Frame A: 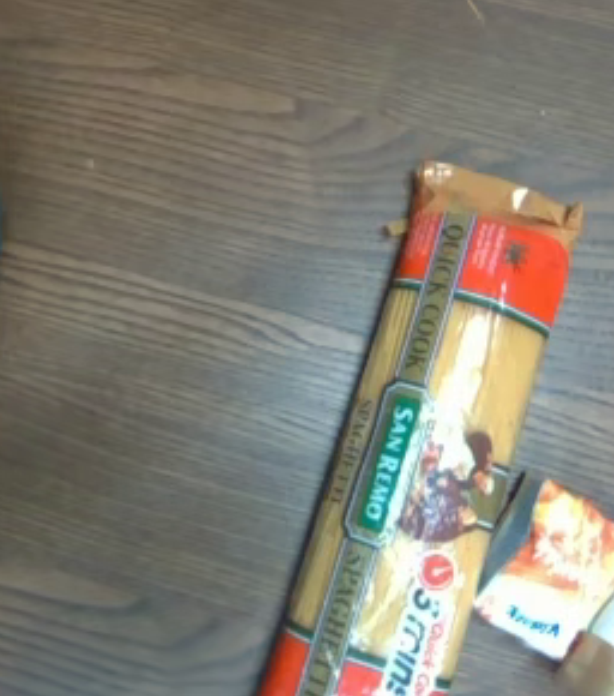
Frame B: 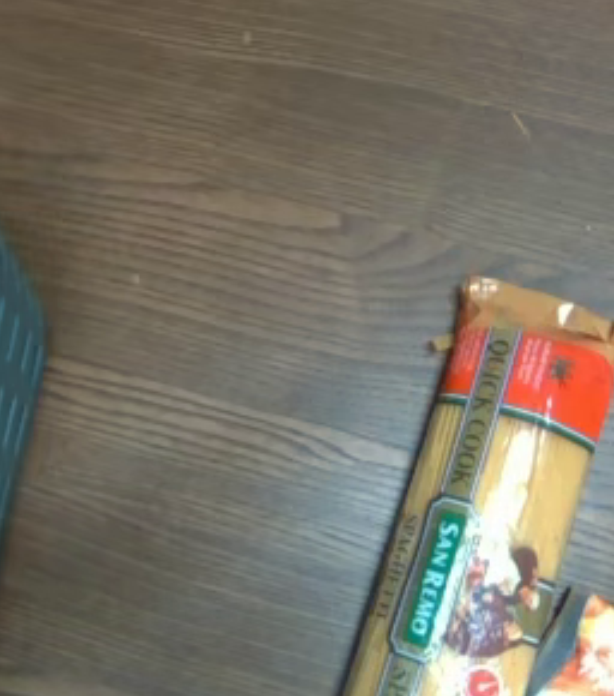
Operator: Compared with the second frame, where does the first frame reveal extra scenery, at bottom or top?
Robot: Bottom.
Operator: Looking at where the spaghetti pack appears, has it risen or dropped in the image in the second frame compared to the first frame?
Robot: Dropped.
